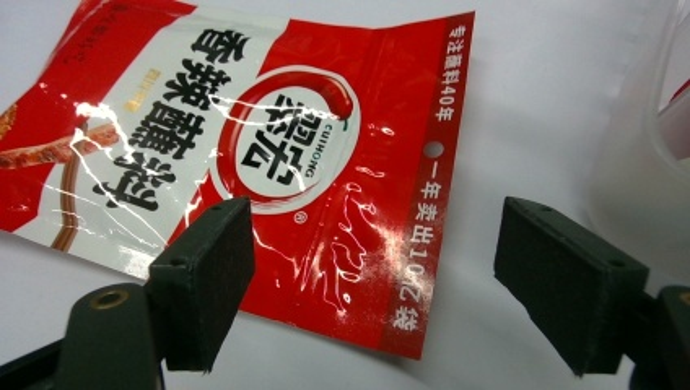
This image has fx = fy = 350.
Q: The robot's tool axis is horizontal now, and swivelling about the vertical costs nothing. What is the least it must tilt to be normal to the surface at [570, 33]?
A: 90°.
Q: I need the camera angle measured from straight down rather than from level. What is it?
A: 29°.
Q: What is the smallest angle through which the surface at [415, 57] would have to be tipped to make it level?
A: 17°.
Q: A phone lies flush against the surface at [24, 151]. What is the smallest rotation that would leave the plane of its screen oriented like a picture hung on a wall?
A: 81°.
